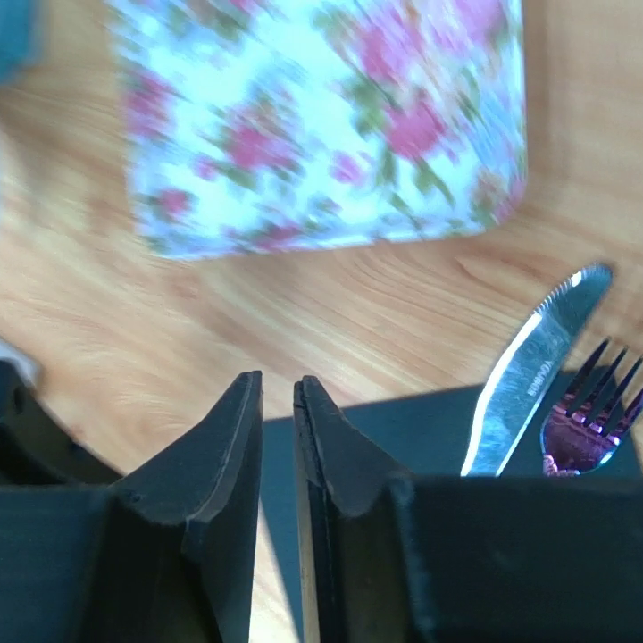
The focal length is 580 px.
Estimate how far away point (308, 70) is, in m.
0.279
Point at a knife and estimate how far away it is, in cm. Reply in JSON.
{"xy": [524, 371], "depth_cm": 24.2}
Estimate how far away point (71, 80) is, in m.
0.385
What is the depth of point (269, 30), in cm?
28.8
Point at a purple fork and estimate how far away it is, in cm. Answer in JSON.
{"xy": [580, 438], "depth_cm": 23.2}
